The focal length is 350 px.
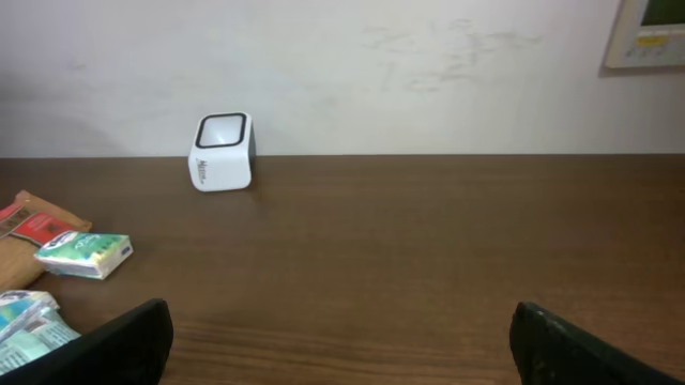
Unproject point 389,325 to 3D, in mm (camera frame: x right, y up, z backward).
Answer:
(43, -117, -300)

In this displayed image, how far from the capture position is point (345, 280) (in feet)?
1.151

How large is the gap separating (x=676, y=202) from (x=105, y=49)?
88.8cm

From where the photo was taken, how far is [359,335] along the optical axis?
0.293 metres

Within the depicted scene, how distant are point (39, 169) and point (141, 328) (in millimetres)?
780

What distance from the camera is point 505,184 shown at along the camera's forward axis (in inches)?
20.04

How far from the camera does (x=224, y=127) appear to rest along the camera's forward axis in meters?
0.558

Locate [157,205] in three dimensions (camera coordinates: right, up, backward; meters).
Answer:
(-0.267, -0.022, -0.509)

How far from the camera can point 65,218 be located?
0.420 metres

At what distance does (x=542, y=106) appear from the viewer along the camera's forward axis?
55.4 cm

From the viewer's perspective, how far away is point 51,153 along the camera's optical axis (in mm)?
709

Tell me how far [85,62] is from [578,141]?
85.9 centimetres

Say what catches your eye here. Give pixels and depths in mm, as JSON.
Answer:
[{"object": "off-white wall", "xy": [429, 74], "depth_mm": 549}]

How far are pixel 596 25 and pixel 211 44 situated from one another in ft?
1.904

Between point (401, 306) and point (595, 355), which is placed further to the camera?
point (401, 306)

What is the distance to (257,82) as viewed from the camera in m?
0.588

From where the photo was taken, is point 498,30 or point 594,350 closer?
point 594,350

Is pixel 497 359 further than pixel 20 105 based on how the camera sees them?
No
